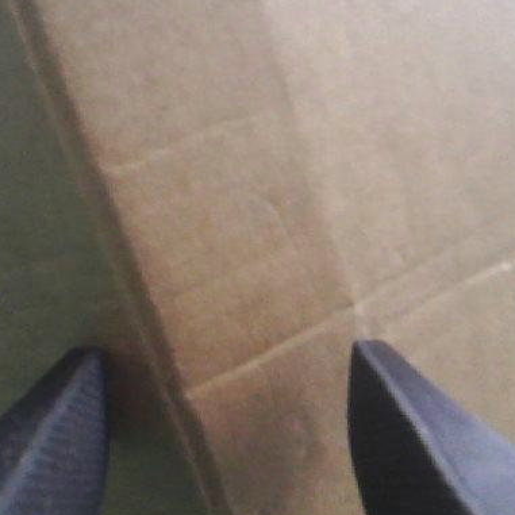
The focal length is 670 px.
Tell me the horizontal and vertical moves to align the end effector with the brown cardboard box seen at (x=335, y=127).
2.3 centimetres right, then 3.9 centimetres up
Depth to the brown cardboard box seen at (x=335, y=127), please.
14.2 centimetres
